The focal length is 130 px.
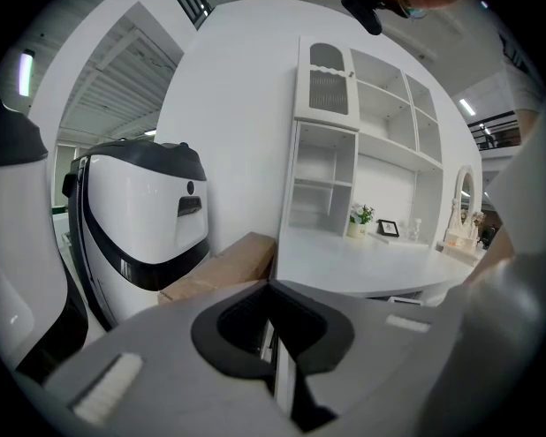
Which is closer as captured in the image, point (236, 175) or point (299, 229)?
point (299, 229)

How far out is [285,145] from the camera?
73.3 centimetres

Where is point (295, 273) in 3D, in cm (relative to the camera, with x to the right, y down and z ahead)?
(5.0, 12.3, 28.4)

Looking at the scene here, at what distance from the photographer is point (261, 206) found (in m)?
0.812

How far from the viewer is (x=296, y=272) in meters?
0.287

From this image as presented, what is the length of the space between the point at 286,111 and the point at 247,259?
0.866 metres

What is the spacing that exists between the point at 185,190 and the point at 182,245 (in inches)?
8.32

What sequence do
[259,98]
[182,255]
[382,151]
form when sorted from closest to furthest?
[182,255] → [382,151] → [259,98]

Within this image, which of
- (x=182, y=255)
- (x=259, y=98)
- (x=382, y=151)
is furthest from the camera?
(x=259, y=98)

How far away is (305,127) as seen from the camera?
1.706 feet

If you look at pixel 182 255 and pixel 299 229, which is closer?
pixel 182 255

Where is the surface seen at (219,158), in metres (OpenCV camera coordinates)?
(-0.345, -0.389, 0.782)

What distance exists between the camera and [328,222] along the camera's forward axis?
2.509 ft

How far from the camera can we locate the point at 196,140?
77.3cm

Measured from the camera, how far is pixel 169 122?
29.95 inches

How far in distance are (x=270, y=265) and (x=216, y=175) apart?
0.648 metres

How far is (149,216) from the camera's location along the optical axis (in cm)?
30.5

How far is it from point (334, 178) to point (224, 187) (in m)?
0.679

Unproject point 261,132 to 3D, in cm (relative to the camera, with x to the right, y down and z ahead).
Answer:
(-7.2, -52.7, 73.2)

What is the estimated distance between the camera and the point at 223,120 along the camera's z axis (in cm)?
73.3

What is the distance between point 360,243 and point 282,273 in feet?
1.524

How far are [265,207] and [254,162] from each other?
279 millimetres

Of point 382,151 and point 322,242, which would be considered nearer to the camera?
point 322,242
